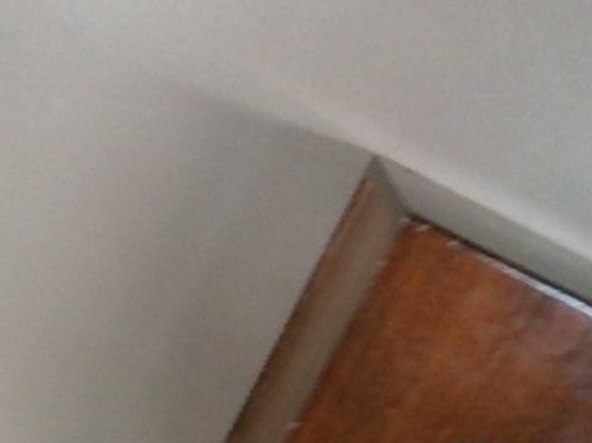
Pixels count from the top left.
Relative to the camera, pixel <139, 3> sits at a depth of 555 mm.
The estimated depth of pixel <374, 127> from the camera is 567 mm.
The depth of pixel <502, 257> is 373 mm.
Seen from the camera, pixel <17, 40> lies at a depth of 562 mm.
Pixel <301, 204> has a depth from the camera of 579 mm.
